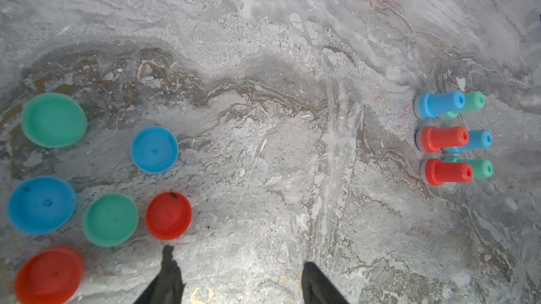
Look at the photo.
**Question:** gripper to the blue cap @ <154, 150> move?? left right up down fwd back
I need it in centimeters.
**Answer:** left: 5.2 centimetres; up: 2.9 centimetres; forward: 5.6 centimetres

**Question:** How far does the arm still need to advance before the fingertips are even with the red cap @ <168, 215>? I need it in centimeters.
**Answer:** about 4.0 centimetres

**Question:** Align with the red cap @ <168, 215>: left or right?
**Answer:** left

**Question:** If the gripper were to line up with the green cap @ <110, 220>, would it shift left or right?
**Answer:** left

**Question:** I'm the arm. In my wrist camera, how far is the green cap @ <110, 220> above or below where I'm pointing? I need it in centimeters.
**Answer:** up: 0.2 centimetres

